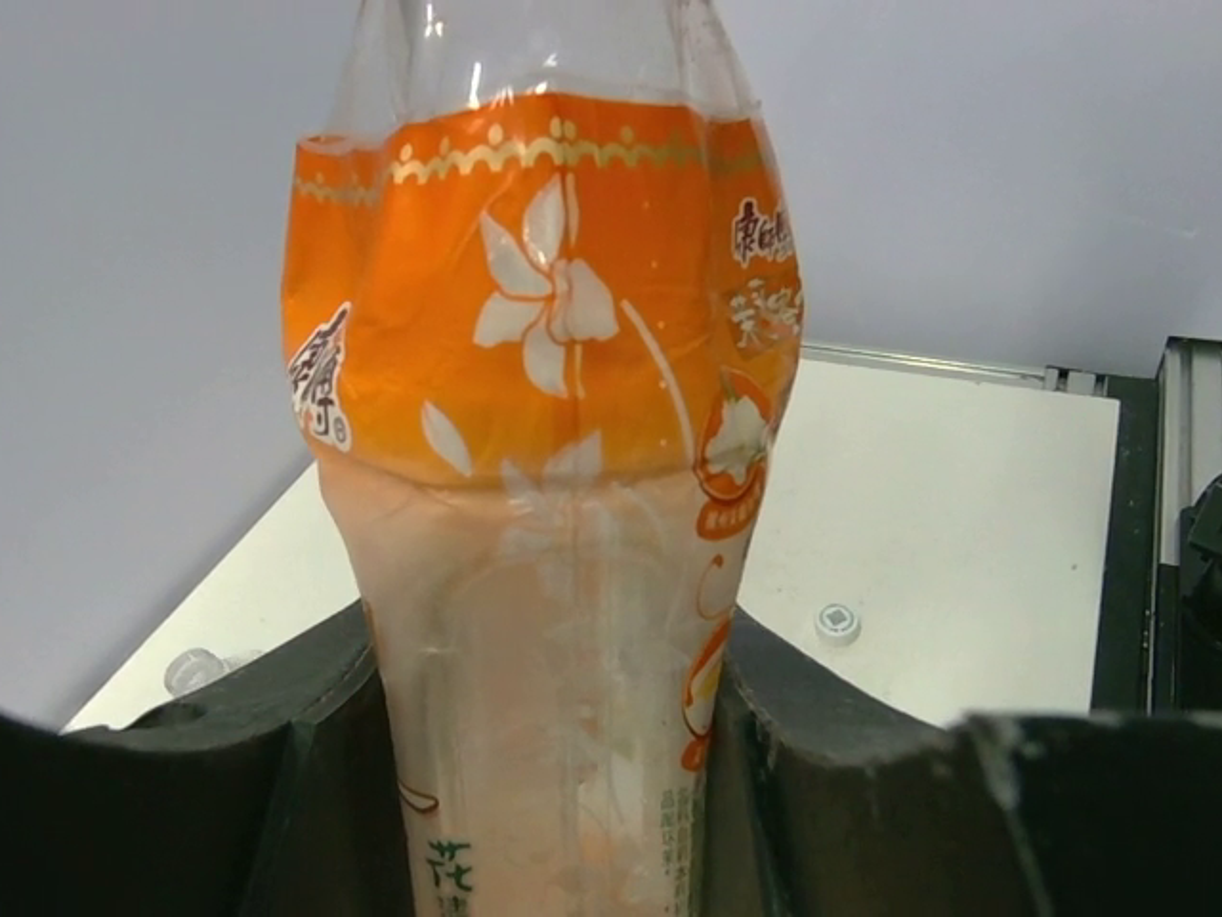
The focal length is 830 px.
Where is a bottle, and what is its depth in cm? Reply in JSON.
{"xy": [545, 300], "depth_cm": 6.3}
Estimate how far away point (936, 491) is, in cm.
66.2
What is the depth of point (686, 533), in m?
0.073
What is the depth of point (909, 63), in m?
0.662
